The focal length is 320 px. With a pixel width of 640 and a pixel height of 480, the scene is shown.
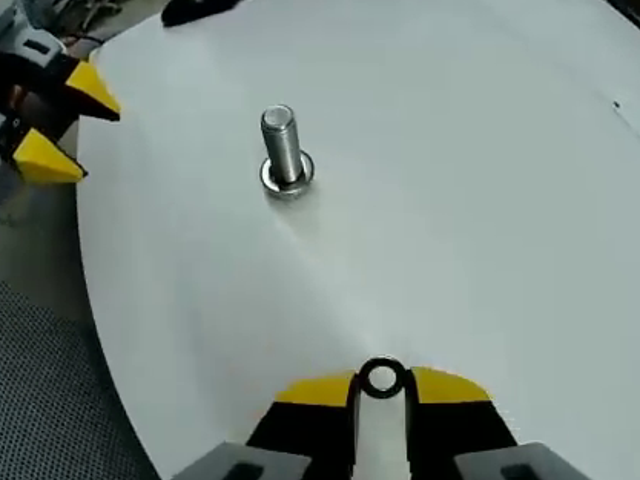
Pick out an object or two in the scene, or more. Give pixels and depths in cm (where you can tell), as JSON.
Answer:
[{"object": "threaded stud", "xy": [283, 152], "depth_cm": 18.2}, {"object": "small washer", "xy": [381, 381]}]

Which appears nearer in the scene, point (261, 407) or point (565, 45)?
point (261, 407)

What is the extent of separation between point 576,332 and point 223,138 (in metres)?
0.309

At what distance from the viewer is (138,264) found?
0.210 m

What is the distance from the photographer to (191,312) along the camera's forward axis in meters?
0.195

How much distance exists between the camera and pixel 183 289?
7.94 inches

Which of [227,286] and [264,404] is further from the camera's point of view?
[227,286]

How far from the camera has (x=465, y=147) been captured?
233 millimetres

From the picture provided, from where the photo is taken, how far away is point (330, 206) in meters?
0.218

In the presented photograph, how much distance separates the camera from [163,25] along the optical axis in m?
0.353

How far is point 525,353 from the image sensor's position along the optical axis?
0.169m

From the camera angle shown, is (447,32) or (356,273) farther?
(447,32)

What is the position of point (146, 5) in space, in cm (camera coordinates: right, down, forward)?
(-155.0, -190.5, 188.8)

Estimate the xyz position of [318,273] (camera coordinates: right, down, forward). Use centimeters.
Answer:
(-0.1, 2.1, 20.0)

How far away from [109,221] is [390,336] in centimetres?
23.1

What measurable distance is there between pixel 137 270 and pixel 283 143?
0.459 ft

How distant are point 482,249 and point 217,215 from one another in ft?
0.607

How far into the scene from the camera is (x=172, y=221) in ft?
0.729
